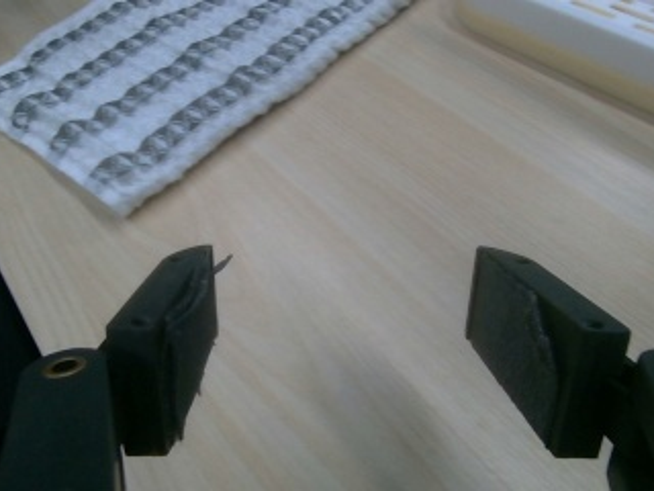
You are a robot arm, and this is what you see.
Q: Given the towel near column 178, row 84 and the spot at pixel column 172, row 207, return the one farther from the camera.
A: towel near column 178, row 84
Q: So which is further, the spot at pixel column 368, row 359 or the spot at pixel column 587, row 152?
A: spot at pixel column 587, row 152
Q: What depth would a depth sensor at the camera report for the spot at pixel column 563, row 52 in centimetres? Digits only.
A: 21.0
